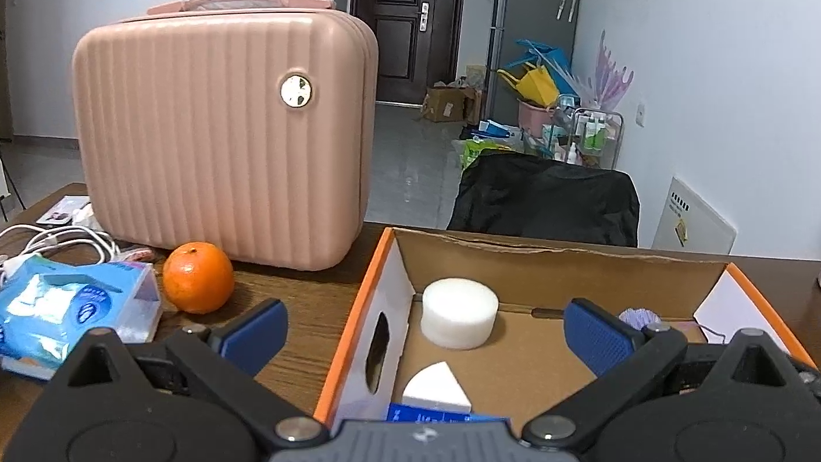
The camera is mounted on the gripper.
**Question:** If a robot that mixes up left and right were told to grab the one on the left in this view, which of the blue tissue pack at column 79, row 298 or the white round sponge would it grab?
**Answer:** The white round sponge

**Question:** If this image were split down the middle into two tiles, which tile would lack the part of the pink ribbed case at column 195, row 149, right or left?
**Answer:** Right

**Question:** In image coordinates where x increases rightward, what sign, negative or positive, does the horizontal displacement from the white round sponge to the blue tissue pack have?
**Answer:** Negative

